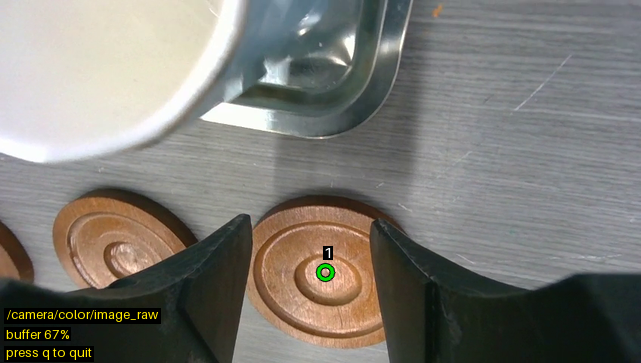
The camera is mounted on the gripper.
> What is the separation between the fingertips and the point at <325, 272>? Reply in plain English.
The point at <325, 272> sits 0.059 m from the gripper's fingertips.
